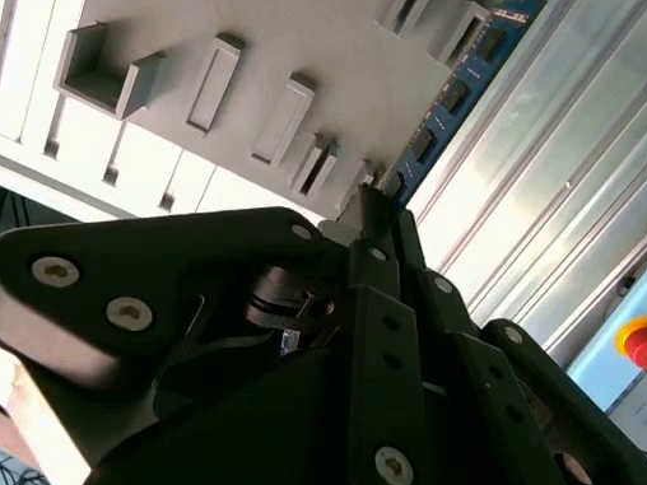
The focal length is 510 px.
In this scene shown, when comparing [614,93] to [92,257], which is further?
[614,93]

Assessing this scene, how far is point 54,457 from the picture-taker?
0.231 ft

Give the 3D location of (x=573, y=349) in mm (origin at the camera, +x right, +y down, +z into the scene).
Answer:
(206, 88, 403)

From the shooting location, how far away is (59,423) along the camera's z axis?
0.067m

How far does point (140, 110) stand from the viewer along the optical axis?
31.8cm

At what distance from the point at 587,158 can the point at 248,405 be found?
329 mm

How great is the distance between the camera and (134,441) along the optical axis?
6.2cm

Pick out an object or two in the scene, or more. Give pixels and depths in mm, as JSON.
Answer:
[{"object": "blue-green stick", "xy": [460, 85], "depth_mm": 152}]

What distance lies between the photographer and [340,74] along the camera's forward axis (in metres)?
0.304

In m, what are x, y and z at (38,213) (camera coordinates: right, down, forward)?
(-0.673, -0.069, 1.217)

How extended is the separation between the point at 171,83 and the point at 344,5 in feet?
0.367

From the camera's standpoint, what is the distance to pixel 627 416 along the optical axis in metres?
0.394

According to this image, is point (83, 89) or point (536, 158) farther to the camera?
point (536, 158)

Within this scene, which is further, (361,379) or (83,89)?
(83,89)

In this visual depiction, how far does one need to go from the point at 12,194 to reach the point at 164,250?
1.201m

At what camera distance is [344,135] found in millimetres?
322

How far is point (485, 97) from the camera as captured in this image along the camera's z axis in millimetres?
313

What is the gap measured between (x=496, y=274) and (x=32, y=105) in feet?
1.100
